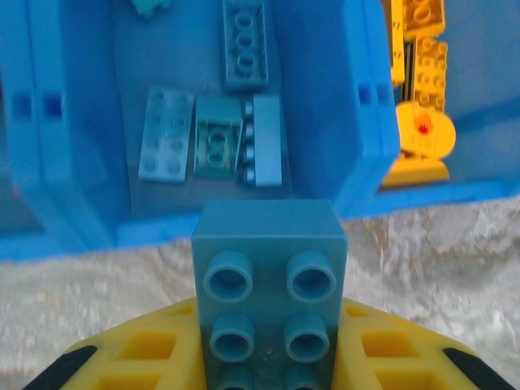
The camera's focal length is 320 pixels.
Of the matt light-blue plastic brick at (x=270, y=257) and the light blue brick at (x=219, y=122), the more remote from the camera is the light blue brick.
In real life, the light blue brick at (x=219, y=122) is about 2.3 in long.
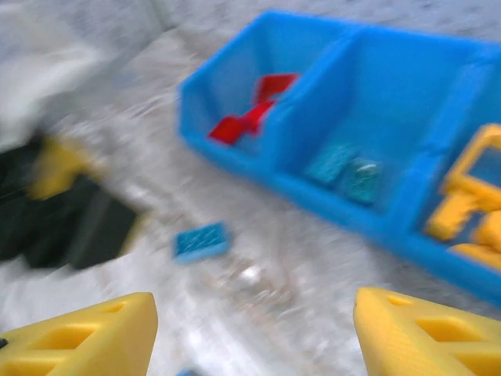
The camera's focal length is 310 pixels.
In real life, the blue brick at (x=204, y=242) is about 2.6 in long.
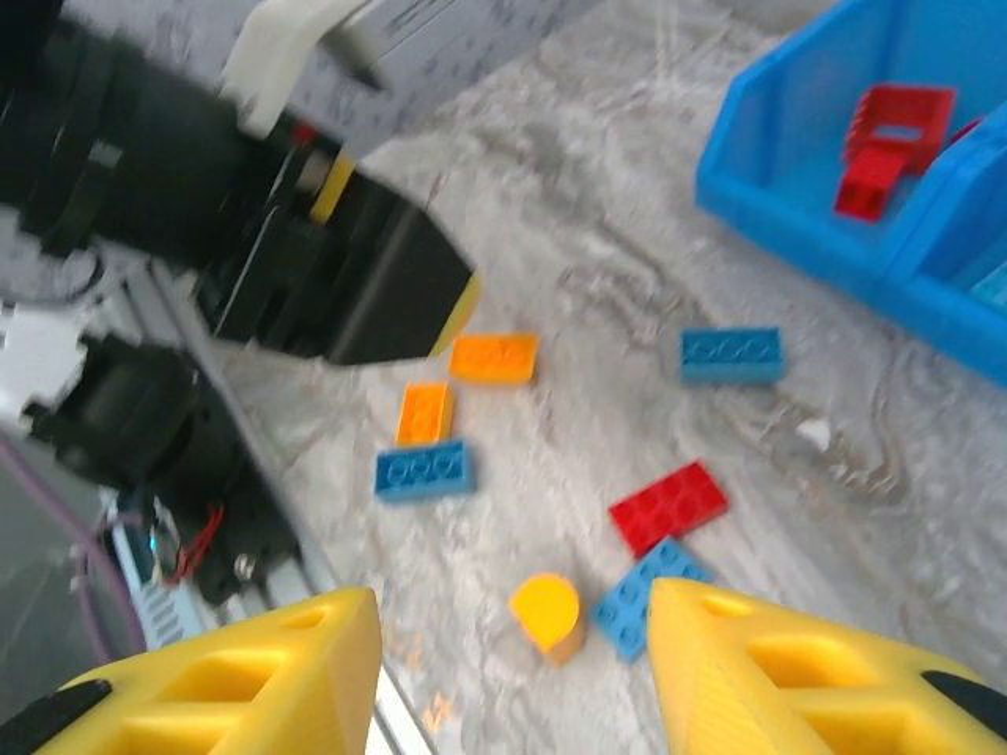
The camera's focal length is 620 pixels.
In real life, the orange-yellow brick at (x=501, y=360) is about 2.5 in long.
